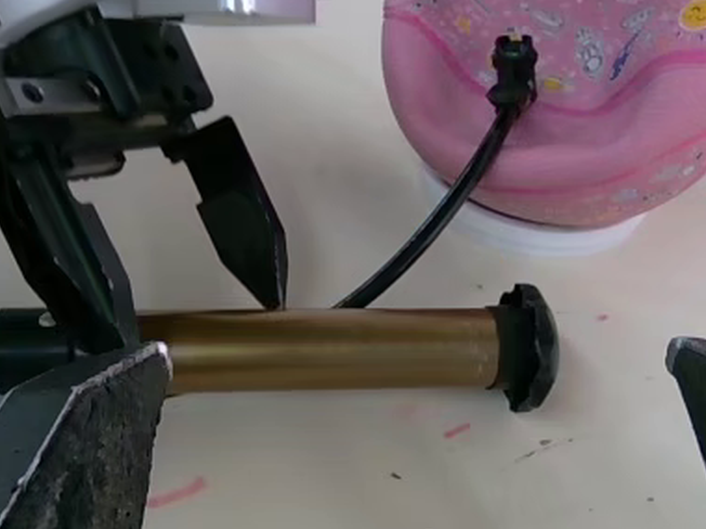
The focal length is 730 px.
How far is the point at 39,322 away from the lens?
235mm

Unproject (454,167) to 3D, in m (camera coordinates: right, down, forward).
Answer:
(0.043, -0.041, 0.313)

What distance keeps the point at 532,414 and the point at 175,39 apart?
0.587ft

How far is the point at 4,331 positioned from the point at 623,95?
0.236 metres

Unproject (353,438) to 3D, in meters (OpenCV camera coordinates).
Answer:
(0.000, 0.062, 0.252)

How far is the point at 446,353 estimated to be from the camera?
0.249 meters

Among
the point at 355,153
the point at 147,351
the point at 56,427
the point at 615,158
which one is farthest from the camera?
the point at 355,153

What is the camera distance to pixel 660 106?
10.34 inches

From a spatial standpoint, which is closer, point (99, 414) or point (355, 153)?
point (99, 414)

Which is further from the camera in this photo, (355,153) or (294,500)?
(355,153)

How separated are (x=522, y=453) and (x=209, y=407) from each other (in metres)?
0.113

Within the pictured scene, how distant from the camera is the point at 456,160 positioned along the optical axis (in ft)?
1.020

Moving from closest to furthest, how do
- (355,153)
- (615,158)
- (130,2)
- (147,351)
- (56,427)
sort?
(56,427) < (147,351) < (130,2) < (615,158) < (355,153)

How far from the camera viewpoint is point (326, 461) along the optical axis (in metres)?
0.245

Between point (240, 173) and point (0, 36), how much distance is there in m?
0.090

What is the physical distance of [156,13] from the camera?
0.203 m

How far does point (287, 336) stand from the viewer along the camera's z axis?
0.244m

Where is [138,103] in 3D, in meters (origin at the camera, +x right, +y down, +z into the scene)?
(-0.065, -0.049, 0.222)

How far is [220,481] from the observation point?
236mm

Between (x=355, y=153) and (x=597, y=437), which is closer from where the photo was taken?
(x=597, y=437)

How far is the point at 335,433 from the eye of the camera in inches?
10.00

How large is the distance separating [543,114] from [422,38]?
0.077 metres
